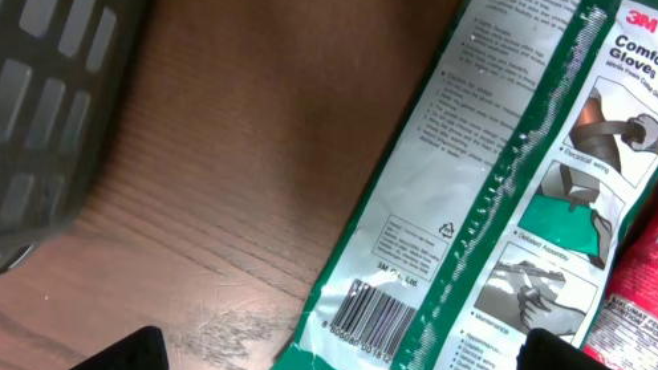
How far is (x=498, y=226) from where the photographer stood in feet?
0.71

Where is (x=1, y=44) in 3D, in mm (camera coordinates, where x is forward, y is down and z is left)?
(128, -41, 95)

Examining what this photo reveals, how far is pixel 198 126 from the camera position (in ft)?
0.77

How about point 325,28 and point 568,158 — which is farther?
point 325,28

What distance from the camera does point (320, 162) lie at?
23.3cm

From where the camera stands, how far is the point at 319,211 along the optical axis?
23.3 cm

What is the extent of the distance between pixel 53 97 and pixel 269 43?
4.38 inches

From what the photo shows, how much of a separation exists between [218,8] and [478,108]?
148mm

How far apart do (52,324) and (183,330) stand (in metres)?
0.07

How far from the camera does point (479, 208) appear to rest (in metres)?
0.22

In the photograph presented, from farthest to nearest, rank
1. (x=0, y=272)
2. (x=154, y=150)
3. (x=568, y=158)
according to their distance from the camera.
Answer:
1. (x=154, y=150)
2. (x=568, y=158)
3. (x=0, y=272)

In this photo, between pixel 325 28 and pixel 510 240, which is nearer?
pixel 510 240

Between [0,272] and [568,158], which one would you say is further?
[568,158]

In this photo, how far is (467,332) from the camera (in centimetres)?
21.6

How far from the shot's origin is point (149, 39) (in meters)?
0.24

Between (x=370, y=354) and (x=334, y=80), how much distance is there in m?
0.15

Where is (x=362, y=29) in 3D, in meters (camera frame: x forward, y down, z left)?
(0.236, -0.084, -0.019)

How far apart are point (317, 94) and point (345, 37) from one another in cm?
3.5

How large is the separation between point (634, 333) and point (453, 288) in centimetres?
9.1

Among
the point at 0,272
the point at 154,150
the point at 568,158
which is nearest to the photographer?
the point at 0,272

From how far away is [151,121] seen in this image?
0.23 meters

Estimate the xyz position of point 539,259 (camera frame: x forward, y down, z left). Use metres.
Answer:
(0.213, 0.038, -0.106)

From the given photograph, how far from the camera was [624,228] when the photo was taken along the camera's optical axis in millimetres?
217
